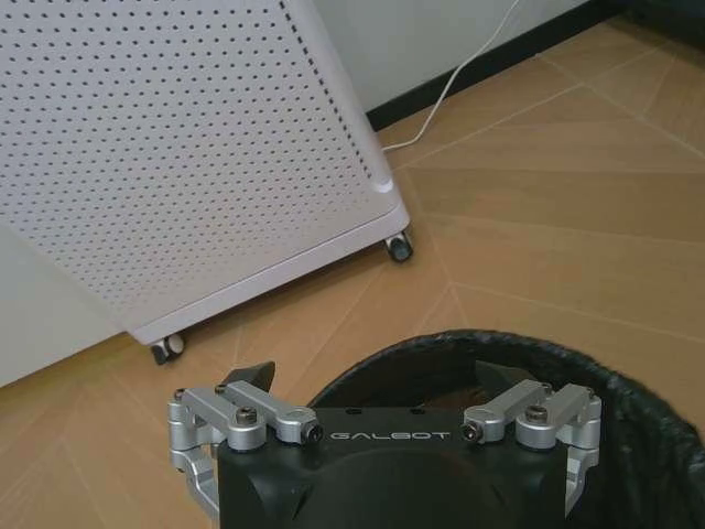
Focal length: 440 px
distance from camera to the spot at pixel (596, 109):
80.8cm
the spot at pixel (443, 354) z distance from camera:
27.8cm
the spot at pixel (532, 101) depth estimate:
92.6cm
